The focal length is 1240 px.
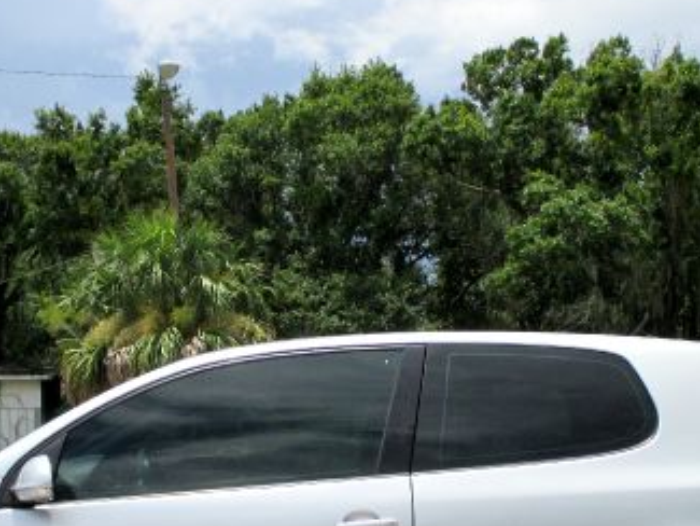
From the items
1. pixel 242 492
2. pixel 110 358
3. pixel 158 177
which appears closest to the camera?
pixel 242 492

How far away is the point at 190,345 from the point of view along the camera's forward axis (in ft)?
71.7

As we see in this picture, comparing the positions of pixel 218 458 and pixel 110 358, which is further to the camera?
pixel 110 358

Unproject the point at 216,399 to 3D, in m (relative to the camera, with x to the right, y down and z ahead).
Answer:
(-0.50, 0.51, 4.61)

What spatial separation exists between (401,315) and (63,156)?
13533mm

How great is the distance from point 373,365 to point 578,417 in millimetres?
778

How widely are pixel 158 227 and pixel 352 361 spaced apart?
1866cm

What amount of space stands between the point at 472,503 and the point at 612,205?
27.1 metres

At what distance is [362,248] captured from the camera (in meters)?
36.4

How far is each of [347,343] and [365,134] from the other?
30931mm

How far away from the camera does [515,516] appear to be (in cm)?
436

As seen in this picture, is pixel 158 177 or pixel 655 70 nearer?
pixel 655 70

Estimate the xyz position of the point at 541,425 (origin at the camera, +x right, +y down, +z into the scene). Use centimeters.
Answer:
(70, 60, 459)

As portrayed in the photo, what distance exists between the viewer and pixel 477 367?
4.70m

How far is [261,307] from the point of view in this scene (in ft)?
80.7

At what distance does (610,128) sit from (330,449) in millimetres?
29836

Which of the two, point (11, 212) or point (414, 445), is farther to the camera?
point (11, 212)

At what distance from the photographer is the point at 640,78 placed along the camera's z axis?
32.7 m

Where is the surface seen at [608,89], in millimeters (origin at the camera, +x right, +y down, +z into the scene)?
(6611, -4426, 32781)

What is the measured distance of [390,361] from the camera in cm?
471

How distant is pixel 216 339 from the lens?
72.1ft

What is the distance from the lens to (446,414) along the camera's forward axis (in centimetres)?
458

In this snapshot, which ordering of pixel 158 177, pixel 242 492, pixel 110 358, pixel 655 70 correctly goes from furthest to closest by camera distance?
pixel 158 177
pixel 655 70
pixel 110 358
pixel 242 492
